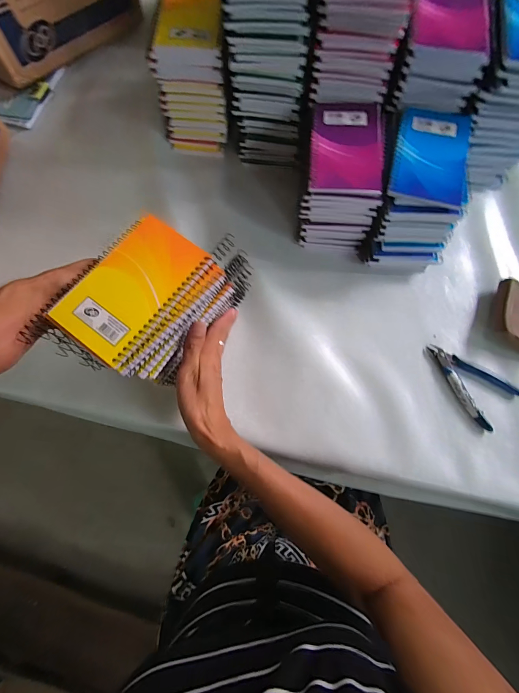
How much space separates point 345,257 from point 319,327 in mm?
120

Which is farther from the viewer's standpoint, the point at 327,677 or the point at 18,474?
the point at 18,474

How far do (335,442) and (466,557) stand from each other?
1107 mm

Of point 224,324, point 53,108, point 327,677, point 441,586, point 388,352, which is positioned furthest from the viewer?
point 441,586

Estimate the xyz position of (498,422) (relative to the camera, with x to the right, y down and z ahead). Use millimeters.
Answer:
(295, 94, 374)

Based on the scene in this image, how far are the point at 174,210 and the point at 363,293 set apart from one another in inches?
12.33

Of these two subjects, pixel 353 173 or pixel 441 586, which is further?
pixel 441 586

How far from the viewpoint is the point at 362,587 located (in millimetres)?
275

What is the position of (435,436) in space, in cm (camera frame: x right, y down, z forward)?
(21.7, 11.1, 37.4)

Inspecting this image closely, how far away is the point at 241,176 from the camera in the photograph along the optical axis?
1.598 ft

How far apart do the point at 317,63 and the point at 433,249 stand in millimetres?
266

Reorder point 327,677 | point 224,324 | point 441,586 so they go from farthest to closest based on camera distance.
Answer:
point 441,586 > point 224,324 > point 327,677

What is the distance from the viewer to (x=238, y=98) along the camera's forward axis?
1.352 feet

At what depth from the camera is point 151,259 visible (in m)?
0.281

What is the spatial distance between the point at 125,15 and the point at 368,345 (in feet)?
2.424

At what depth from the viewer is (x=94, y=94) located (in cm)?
54.3

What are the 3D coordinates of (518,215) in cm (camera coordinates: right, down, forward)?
(41.2, -20.9, 48.2)

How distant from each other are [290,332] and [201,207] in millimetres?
245

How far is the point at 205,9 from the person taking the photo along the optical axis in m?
0.383

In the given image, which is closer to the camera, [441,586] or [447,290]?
[447,290]

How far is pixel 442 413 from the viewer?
0.380 metres

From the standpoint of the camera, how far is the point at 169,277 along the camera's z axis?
27.7 centimetres

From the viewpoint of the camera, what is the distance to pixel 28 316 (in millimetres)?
270
